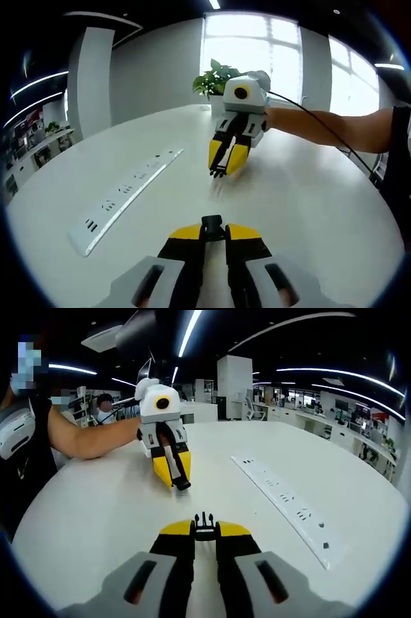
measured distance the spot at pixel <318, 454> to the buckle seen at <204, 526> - 417 mm
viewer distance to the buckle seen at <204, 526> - 125 mm
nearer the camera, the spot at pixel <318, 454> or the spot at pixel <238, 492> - the spot at pixel <238, 492>
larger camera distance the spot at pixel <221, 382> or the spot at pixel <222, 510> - the spot at pixel <221, 382>
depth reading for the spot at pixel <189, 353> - 3549 mm
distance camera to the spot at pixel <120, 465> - 288 mm
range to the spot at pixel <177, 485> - 190 mm
